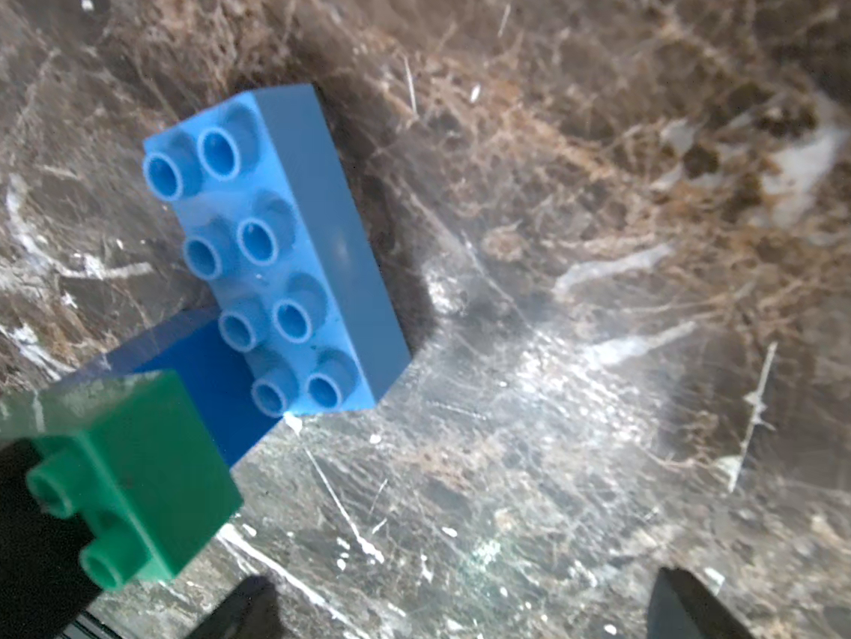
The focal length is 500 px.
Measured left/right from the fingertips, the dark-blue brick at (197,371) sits 6 cm left.
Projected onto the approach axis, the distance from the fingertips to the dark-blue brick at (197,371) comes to 3 cm.
